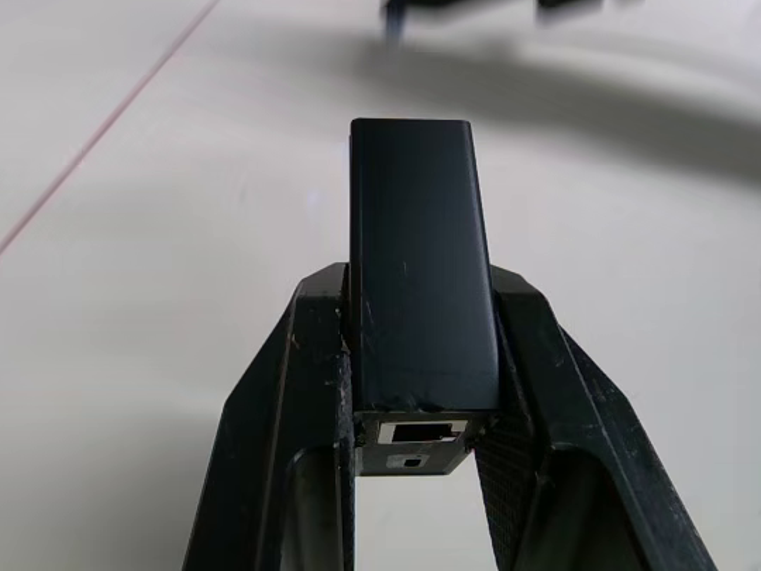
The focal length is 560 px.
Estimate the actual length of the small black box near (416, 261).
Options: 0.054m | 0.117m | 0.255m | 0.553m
0.054m
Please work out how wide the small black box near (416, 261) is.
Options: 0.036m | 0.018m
0.018m
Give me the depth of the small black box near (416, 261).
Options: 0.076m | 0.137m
0.076m
